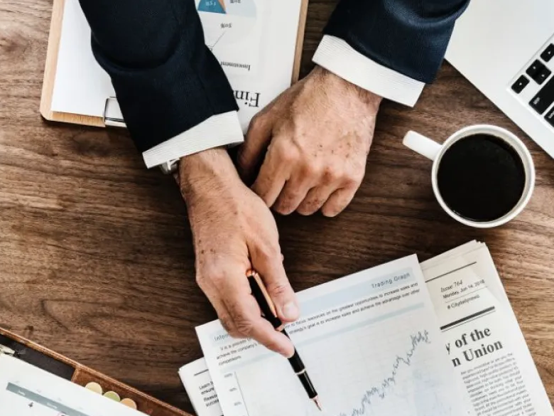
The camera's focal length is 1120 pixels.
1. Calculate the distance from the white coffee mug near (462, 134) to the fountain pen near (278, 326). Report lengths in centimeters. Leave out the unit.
22.4
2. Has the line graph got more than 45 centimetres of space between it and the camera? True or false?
True.
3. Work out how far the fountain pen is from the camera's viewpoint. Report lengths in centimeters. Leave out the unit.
94.9
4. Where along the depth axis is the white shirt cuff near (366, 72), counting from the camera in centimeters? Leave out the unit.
94.2
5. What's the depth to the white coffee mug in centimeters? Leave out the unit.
94.0
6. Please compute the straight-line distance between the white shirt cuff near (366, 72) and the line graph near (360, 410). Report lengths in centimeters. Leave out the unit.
28.9
